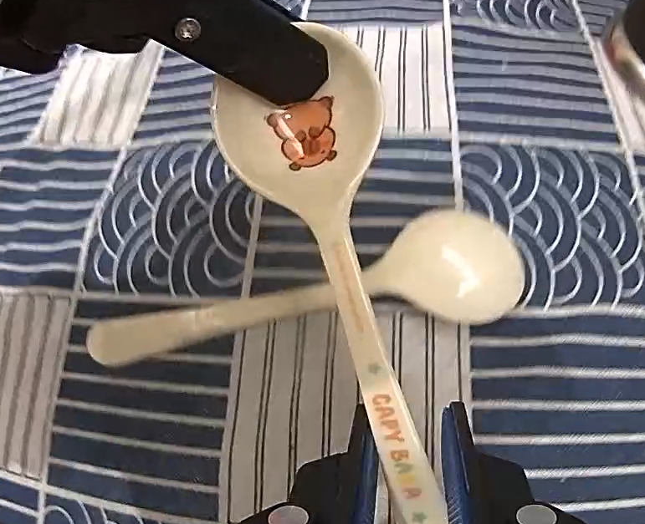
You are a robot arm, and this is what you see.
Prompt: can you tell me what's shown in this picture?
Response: a robot gripper is by two cream spoons, one with a cartoon animal on it, over a blue and white patterned cloth.

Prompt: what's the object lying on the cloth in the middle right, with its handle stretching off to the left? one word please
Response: spoon

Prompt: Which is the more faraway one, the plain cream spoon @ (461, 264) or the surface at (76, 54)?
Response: the surface at (76, 54)

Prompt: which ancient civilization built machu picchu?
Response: the inca

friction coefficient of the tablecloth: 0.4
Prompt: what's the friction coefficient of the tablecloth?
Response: 0.4

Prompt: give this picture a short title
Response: crossed spoons on patterned cloth

